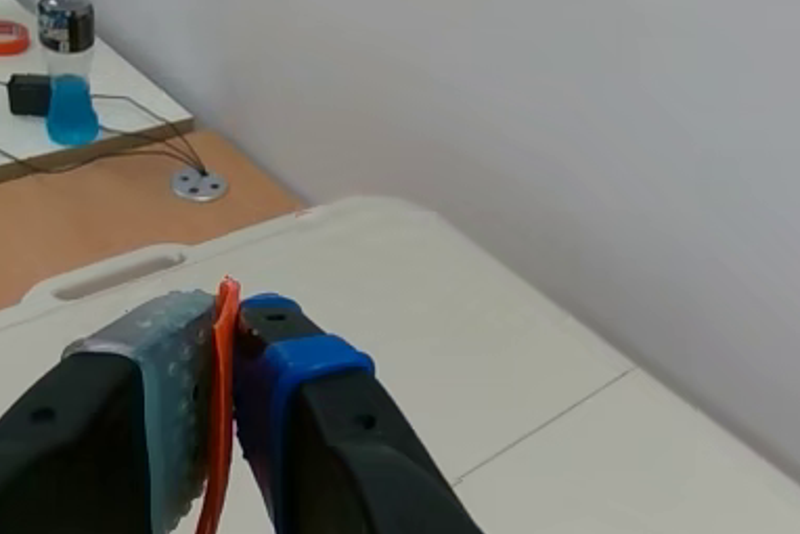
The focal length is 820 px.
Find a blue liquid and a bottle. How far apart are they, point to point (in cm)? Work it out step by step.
Blue liquid: at (74, 124), depth: about 109.2 cm
Bottle: at (65, 9), depth: about 98.1 cm
Offset across the image: about 11.6 cm
Depth offset = 109.2 - 98.1 = 11.1 cm
Straight-line distance = sqrt(offset across the image^2 + depth offset^2) = sqrt(11.6^2 + 11.1^2) = 16.1 cm
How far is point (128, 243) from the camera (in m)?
0.97
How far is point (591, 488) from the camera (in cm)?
51.6
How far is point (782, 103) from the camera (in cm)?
57.4
